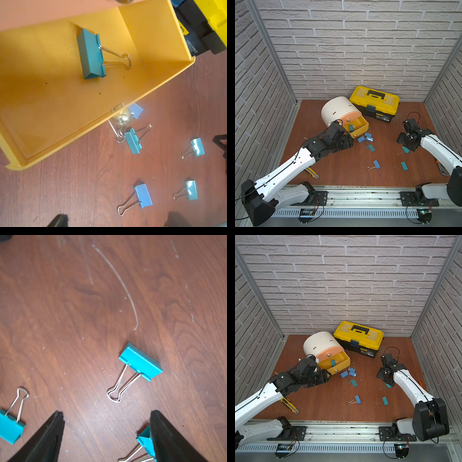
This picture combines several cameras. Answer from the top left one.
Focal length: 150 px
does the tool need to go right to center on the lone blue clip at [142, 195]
Yes
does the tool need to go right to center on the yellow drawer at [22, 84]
No
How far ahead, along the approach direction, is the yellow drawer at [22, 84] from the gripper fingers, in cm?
10.2
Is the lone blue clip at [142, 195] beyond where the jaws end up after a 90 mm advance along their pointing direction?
Yes
